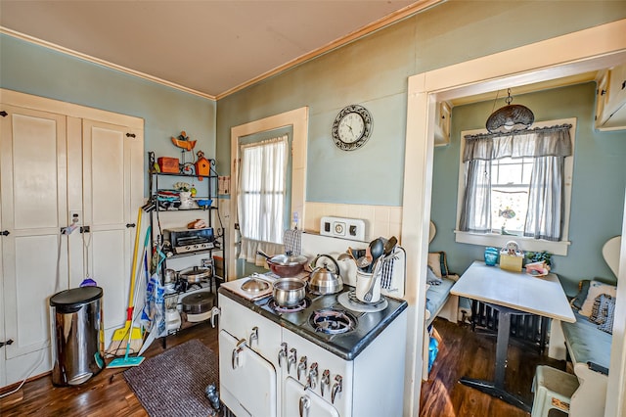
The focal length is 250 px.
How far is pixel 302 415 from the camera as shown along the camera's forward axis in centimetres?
110

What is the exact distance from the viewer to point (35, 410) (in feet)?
5.47

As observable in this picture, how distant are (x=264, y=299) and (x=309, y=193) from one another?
35.1 inches

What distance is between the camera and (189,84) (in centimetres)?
259

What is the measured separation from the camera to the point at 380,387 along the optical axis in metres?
1.21

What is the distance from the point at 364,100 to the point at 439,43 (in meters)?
0.49

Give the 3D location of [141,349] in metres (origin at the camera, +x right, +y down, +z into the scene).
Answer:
(-1.56, 1.28, 2.27)

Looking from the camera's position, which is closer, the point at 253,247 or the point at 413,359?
the point at 413,359

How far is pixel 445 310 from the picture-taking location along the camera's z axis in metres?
3.04

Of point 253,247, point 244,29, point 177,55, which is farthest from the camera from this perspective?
point 253,247

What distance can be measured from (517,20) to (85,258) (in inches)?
132

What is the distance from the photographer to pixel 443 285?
2779 mm

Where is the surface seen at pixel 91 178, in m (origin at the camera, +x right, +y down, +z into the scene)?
(-1.91, -0.26, 2.16)

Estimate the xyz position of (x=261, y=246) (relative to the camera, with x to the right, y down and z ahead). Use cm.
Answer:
(-51, 37, 247)

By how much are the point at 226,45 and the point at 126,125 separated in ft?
4.13

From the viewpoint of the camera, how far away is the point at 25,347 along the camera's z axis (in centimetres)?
193

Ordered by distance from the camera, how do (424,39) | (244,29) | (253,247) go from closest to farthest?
(424,39)
(244,29)
(253,247)

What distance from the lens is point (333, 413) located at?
102 centimetres

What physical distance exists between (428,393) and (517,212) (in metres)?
2.20

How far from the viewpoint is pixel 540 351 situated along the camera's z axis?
2.44 meters

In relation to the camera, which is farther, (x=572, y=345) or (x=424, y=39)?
(x=572, y=345)

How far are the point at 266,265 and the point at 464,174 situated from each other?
2.62 m
